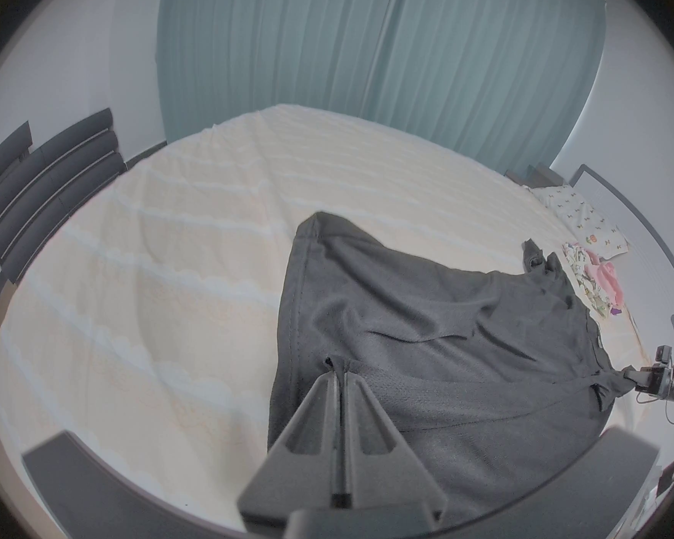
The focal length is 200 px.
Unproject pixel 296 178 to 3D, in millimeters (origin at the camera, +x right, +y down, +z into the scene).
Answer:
(-62, -139, 285)

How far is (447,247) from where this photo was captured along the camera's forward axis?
0.799 feet

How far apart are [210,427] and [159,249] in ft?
0.555

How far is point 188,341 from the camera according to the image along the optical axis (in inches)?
4.44

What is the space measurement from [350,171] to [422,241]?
0.191 metres

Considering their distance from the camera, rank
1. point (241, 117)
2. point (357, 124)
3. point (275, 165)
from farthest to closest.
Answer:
point (357, 124) > point (241, 117) > point (275, 165)

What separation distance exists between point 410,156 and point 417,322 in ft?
1.832

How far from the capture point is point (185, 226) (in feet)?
0.602

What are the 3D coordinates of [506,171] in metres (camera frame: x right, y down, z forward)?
(1.382, -0.816, 1.214)

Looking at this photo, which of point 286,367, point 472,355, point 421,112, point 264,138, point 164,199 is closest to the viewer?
point 286,367

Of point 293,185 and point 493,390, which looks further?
point 293,185

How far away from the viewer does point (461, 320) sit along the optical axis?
139 millimetres

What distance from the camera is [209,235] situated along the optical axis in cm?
18.1

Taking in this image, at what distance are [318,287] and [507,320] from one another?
0.637 feet

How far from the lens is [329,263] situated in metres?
0.177

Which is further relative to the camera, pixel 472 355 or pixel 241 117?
pixel 241 117

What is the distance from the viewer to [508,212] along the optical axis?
0.449m

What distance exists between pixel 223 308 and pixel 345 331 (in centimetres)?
9.2

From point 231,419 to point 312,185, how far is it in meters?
0.285

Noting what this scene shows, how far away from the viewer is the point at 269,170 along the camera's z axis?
0.922 ft

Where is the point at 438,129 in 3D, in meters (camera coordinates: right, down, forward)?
(0.679, -0.949, 1.077)

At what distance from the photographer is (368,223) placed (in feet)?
0.787
